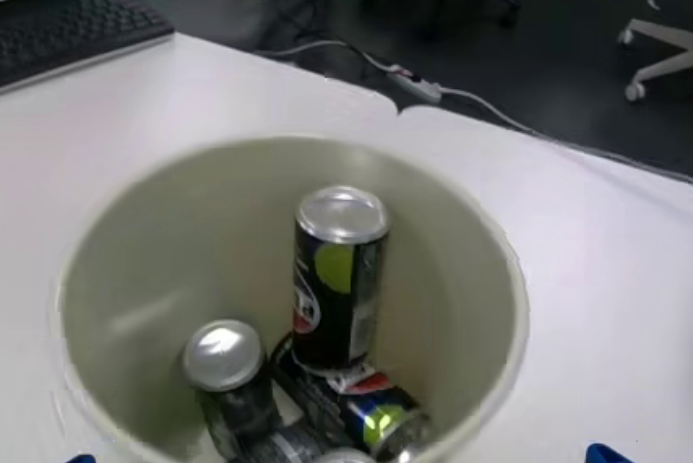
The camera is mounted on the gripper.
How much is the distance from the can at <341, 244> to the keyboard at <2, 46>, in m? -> Straight line: 0.661 meters.
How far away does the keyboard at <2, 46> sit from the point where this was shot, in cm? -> 76.2 centimeters or so.
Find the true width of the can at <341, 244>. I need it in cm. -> Probably around 4.7 centimeters.
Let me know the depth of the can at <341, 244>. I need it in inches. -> It's roughly 12.7 inches from the lens.
